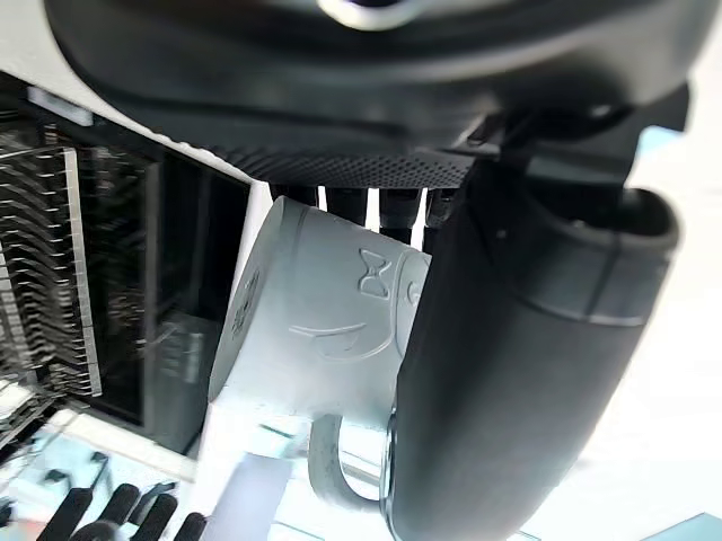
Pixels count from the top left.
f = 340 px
From the viewpoint of this photo, the point at (501, 478) is 58 mm away.
The direct distance between the point at (390, 381) and the point at (246, 316) works out to 44 mm.
Seen from the camera, of the point at (165, 179) and the point at (351, 306) the further one is the point at (165, 179).
